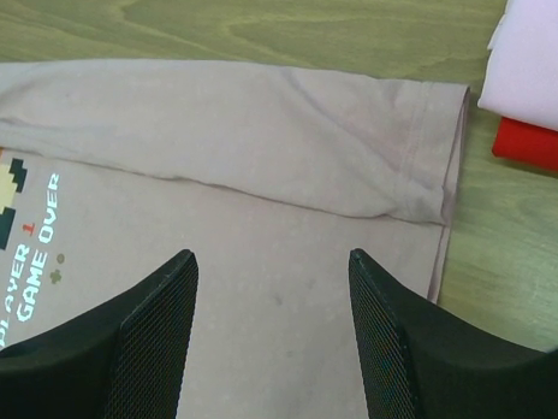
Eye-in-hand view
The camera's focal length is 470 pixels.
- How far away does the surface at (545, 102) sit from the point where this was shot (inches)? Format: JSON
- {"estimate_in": 8.3}
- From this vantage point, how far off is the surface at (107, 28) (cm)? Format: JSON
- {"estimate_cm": 38.6}
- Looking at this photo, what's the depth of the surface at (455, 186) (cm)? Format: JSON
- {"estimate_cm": 26.0}
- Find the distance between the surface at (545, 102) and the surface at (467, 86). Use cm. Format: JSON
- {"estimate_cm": 5.3}
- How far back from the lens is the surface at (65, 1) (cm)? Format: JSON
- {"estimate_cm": 41.2}
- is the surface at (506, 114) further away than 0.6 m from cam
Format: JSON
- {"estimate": false}
